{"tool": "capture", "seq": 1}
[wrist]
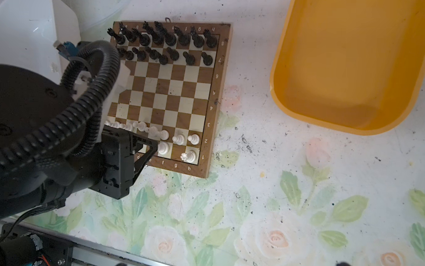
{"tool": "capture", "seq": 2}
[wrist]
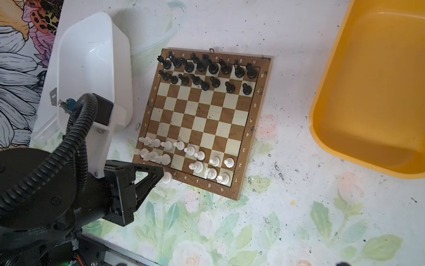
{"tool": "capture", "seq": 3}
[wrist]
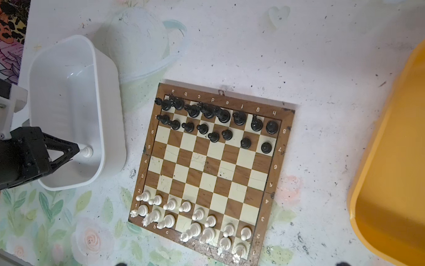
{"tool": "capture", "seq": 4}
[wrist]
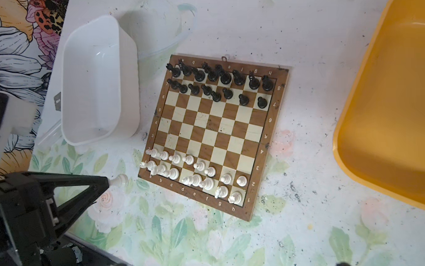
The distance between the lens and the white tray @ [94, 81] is 0.547 m.
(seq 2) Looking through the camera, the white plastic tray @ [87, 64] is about 0.578 m away.
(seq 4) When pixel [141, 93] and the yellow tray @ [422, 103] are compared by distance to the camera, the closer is the yellow tray @ [422, 103].
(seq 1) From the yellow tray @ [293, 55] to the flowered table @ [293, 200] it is 0.207 m.
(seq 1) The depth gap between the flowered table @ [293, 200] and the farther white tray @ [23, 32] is 0.226 m.
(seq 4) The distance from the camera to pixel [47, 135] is 0.597 m.
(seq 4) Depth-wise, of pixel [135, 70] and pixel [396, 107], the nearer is pixel [396, 107].
